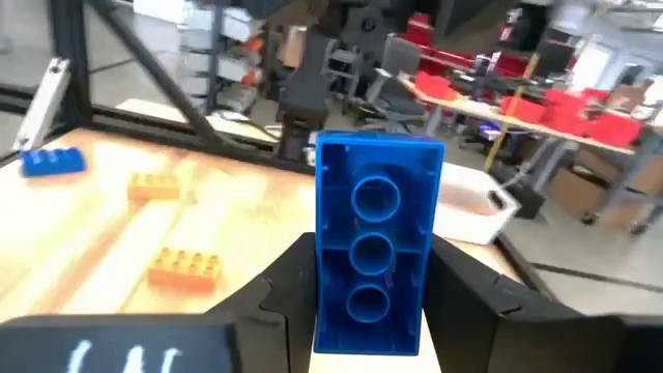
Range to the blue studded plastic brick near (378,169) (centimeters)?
About 8.7cm from the camera.
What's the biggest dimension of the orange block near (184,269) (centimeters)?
Around 6.4cm long.
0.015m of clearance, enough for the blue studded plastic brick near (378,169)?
no
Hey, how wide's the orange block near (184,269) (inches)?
The orange block near (184,269): about 1.4in.
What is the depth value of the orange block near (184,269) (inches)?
It's about 12.8in away.
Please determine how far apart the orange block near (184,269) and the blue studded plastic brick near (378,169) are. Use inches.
Roughly 11.7in in a straight line.
